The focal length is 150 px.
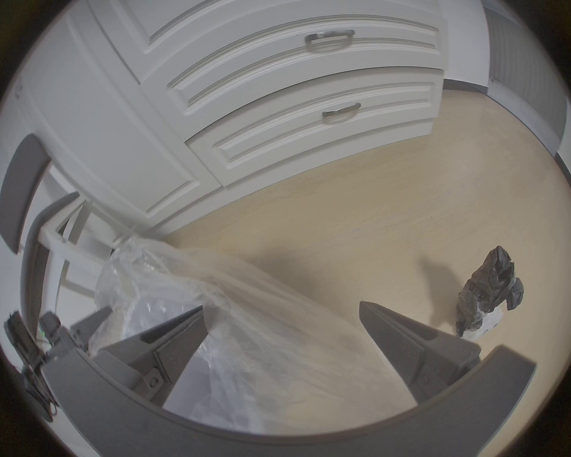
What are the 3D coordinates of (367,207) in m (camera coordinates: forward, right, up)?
(0.356, 0.205, 0.054)

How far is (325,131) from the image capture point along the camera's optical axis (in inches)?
14.73

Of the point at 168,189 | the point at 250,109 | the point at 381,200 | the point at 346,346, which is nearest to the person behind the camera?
the point at 346,346

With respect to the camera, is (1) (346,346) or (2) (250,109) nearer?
(1) (346,346)

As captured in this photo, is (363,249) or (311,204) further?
(311,204)

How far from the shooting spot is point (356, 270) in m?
0.296

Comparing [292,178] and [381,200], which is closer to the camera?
[381,200]

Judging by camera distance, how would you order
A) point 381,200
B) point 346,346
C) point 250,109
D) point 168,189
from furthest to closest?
point 168,189
point 381,200
point 250,109
point 346,346

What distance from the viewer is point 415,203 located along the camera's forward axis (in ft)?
1.032

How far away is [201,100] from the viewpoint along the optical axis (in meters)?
0.246

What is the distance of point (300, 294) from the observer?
310 mm

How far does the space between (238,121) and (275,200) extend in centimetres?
24.4

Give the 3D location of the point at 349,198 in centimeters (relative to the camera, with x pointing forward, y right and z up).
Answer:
(38.7, 17.1, 8.1)

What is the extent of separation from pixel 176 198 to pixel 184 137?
226 millimetres

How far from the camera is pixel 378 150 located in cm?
43.9

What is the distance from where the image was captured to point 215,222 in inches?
20.57

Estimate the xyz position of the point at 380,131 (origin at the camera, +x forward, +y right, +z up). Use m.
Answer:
(0.390, 0.301, 0.308)

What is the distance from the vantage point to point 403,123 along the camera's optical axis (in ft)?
1.195

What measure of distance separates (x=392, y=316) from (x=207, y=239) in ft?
1.763

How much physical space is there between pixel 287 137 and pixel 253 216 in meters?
0.248

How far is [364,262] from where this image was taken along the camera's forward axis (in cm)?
29.8

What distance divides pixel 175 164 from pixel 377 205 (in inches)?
21.91

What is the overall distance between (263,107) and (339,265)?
0.394m
